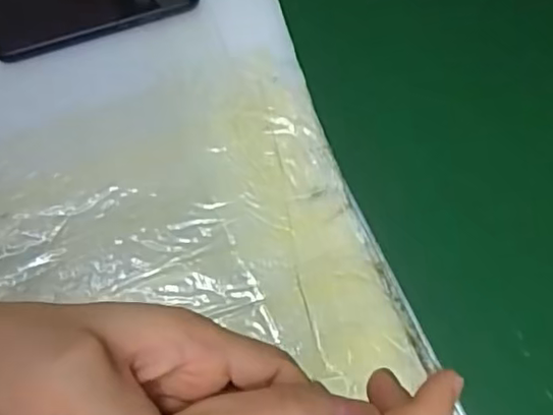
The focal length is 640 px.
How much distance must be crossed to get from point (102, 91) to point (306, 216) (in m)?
0.178

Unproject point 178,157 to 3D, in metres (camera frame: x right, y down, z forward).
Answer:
(-0.069, -0.035, 0.443)

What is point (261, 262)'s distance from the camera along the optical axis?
41.4 centimetres

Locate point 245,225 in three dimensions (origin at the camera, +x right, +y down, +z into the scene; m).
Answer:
(-0.021, 0.012, 0.421)

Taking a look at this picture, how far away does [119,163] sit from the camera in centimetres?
44.2

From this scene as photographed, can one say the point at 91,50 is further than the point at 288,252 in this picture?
Yes

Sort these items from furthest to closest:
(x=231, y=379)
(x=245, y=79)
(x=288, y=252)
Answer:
(x=245, y=79) > (x=288, y=252) > (x=231, y=379)

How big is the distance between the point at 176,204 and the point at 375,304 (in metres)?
0.147

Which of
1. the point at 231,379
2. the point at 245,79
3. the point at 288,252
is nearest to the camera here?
the point at 231,379

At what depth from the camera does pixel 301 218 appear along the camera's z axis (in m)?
0.425

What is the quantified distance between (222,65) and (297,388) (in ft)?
0.996

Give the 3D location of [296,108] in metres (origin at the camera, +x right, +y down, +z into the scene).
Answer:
(0.014, -0.069, 0.451)

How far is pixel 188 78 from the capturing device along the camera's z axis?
46.6cm

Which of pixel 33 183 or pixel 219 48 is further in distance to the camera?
pixel 219 48

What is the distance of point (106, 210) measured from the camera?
424mm

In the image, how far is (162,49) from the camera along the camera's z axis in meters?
0.476

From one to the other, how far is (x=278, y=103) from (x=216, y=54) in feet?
0.211

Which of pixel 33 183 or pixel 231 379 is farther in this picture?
pixel 33 183

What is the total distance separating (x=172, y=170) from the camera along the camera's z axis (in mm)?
440

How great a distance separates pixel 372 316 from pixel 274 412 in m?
0.196

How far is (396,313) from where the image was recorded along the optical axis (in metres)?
0.409

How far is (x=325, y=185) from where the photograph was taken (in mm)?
433

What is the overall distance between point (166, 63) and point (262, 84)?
0.242 feet
